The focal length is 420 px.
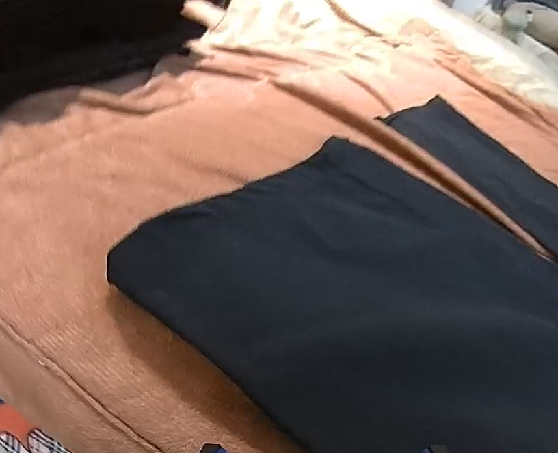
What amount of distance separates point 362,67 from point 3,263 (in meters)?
0.52

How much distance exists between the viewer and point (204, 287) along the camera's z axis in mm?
144

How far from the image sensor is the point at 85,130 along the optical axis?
0.24 meters

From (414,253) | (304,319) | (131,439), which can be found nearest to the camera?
(131,439)

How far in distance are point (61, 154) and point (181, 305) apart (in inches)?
5.31

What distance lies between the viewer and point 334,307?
0.505 feet

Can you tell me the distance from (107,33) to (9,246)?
20.3cm

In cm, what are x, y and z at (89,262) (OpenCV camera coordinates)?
(-7.5, 1.0, 15.5)

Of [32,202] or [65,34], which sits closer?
[32,202]

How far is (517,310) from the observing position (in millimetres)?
200

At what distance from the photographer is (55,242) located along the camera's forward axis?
159 mm

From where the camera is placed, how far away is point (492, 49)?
86.7 cm

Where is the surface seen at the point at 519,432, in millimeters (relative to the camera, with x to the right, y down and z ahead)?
(96, 78, 132)

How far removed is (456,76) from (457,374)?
64.1 centimetres

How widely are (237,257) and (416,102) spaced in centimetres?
42.2

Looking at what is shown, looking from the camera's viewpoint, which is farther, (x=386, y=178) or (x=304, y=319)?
(x=386, y=178)

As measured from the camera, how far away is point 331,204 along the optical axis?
0.22 meters

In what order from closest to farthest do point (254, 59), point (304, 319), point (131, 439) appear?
point (131, 439)
point (304, 319)
point (254, 59)

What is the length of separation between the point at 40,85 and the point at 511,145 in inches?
21.17

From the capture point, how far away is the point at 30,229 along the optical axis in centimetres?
16.1

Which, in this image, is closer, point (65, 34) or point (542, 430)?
point (542, 430)

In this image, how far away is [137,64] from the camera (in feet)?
1.05

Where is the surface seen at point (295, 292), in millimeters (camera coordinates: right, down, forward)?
(6, 25, 155)
